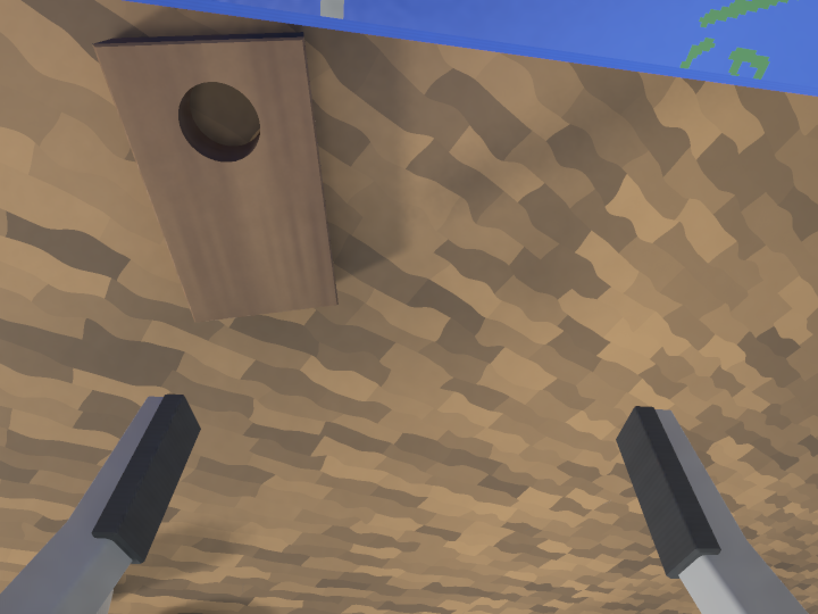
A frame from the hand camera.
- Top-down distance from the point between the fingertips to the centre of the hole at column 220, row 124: 6.8 centimeters
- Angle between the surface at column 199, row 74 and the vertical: 90°
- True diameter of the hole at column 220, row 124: 1.7 centimeters
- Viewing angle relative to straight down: 37°
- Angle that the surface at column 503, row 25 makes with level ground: 0°
